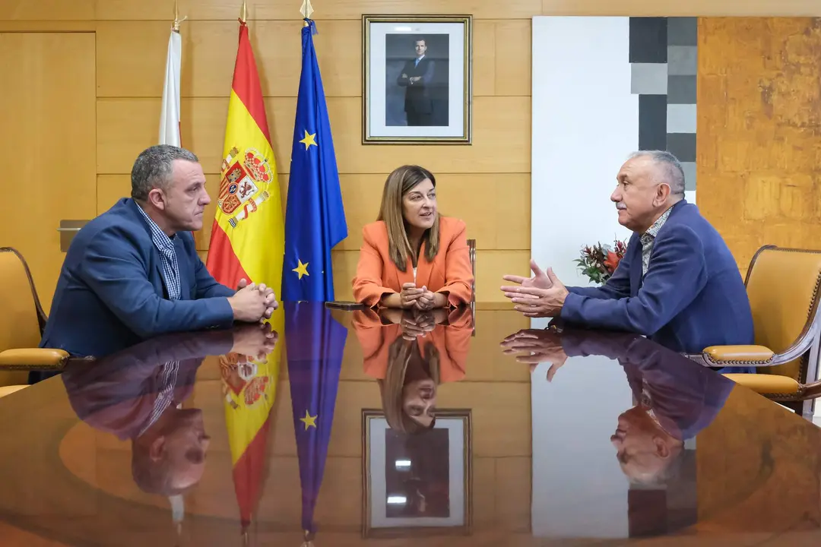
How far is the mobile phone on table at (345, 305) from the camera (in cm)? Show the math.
Opposite edges: (324, 304), (365, 307)
Physical span: about 15.9 cm
Span in pixels = sqrt((365 - 324)^2 + (307 - 304)^2) = 41 px
Focal length: about 720 px
Depth = focal length * physical span / span in pixels = 720 * 15.9 / 41 = 279.2 cm
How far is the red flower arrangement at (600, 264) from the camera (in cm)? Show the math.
Opposite edges: (617, 239), (591, 282)
Physical span: about 29.3 cm
Span in pixels = sqrt((617 - 591)^2 + (282 - 239)^2) = 50 px
Depth = focal length * physical span / span in pixels = 720 * 29.3 / 50 = 421.9 cm
